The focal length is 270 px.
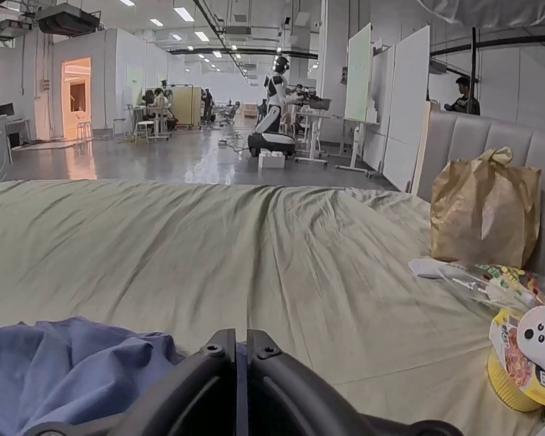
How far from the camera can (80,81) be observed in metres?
5.284

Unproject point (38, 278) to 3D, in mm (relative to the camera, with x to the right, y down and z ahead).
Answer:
(-415, 110, 347)

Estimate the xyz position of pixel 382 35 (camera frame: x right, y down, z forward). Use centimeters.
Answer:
(268.1, -422.8, 506.2)

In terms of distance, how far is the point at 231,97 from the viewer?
21.361 ft

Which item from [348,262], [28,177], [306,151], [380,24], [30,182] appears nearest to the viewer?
[348,262]

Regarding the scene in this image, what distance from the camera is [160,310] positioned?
349 mm

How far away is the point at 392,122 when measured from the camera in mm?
3022

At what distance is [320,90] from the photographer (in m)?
5.233

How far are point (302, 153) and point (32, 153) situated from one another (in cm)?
572.8

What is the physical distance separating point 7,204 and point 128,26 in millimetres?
7689

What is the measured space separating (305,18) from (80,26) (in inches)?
225.39

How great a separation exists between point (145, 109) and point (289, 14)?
4.470 meters

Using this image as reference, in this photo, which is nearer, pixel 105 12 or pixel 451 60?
pixel 105 12

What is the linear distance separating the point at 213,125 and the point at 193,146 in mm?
2103

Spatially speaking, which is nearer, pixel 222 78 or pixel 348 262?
pixel 348 262

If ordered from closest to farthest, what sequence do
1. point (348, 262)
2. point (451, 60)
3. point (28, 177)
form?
point (348, 262)
point (28, 177)
point (451, 60)

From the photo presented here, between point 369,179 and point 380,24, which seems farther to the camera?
point 380,24

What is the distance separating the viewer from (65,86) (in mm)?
5119

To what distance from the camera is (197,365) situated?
0.076 meters

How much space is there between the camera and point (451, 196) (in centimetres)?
53.8

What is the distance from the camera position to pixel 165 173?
310.4 cm

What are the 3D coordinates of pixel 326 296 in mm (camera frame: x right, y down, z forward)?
(89, 127, 421)

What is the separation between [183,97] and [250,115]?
179.3cm
